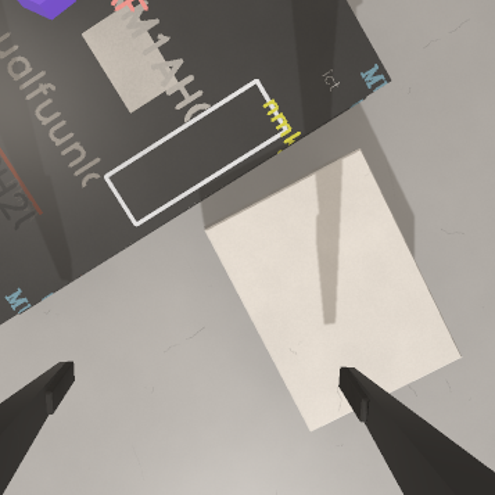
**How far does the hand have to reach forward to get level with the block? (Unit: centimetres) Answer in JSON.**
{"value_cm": 1.4}

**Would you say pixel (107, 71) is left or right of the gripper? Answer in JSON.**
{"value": "left"}

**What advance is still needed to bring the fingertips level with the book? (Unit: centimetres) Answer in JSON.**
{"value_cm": 2.8}

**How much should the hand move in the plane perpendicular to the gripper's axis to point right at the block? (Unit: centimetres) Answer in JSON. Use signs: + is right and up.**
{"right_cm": 4.5, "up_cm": 2.6}

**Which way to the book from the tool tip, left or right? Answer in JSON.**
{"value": "left"}

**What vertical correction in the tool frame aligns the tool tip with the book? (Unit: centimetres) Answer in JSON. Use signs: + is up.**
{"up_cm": 8.9}

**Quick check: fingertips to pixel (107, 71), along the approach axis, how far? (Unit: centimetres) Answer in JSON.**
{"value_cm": 2.9}

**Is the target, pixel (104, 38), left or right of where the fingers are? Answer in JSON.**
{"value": "left"}

